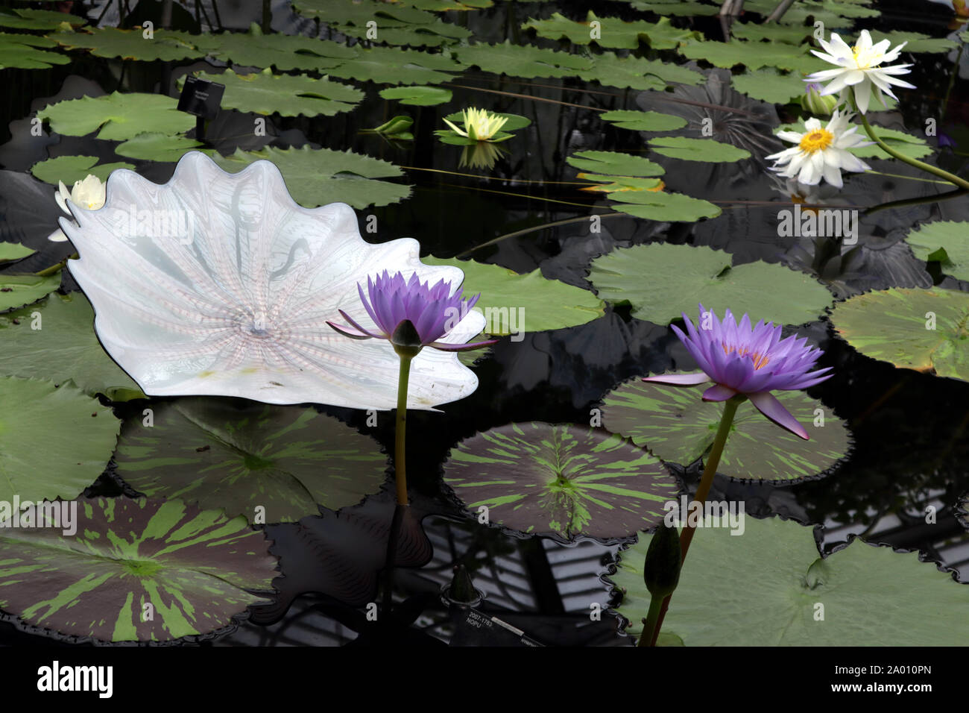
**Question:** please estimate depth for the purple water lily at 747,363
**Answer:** 97.7 cm from the camera.

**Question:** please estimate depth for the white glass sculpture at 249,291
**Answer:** 136.7 cm from the camera.

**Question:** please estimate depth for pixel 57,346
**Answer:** 139.8 cm from the camera.

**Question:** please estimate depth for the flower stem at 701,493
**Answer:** 100.8 cm from the camera.

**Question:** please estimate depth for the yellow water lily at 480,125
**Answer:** 242.4 cm from the camera.

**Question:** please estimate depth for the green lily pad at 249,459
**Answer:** 126.2 cm from the camera.

